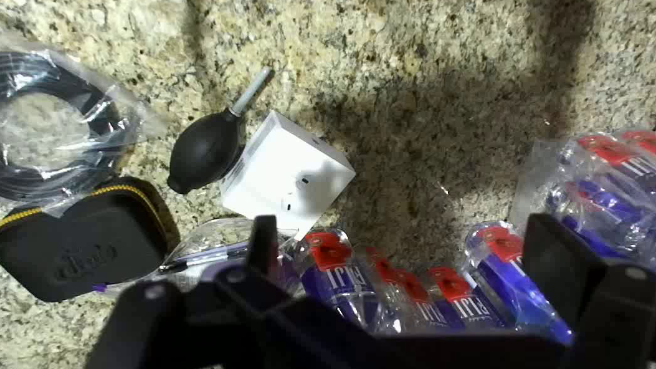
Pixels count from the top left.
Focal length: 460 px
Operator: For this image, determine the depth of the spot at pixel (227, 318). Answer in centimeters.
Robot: 11.0 centimeters.
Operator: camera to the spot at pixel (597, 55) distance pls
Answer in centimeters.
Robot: It's roughly 54.8 centimeters from the lens.
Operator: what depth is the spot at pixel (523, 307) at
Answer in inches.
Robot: Its depth is about 22.5 inches.
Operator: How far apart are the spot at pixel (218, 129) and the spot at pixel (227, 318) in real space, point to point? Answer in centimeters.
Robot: Estimated: 32.5 centimeters.
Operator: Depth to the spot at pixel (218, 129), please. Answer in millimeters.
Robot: Depth: 415 millimeters.
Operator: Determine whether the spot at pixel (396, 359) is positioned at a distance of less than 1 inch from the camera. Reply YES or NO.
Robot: NO
